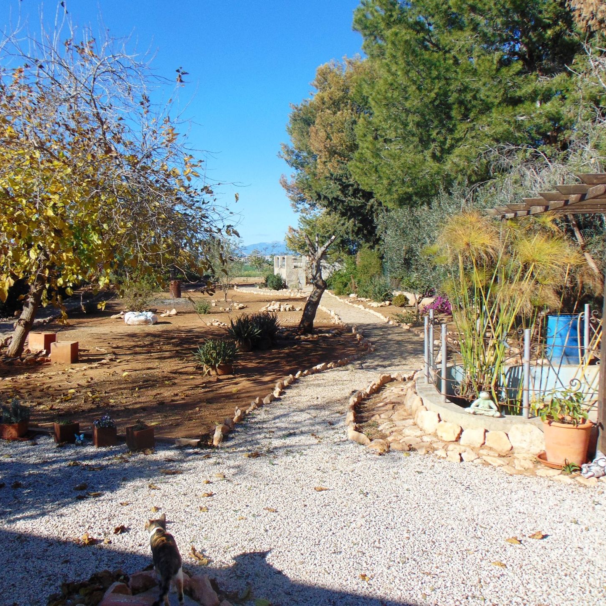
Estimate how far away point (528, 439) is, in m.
4.121
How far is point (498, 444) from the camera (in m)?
4.203
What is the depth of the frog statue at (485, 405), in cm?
449.2
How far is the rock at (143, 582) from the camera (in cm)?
239.6
